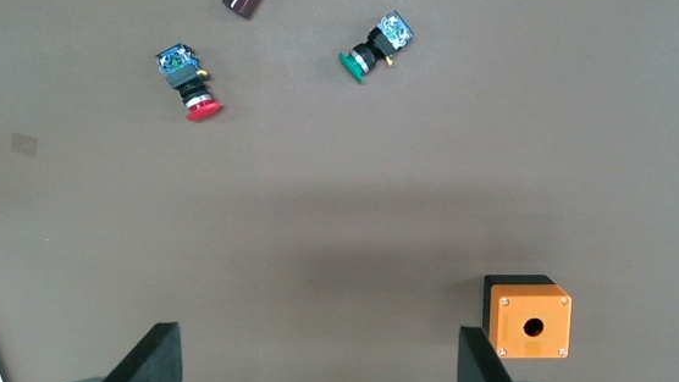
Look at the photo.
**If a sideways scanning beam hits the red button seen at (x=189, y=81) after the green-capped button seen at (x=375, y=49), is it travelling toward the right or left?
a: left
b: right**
a

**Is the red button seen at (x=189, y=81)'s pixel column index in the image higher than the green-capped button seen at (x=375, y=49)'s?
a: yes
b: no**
b

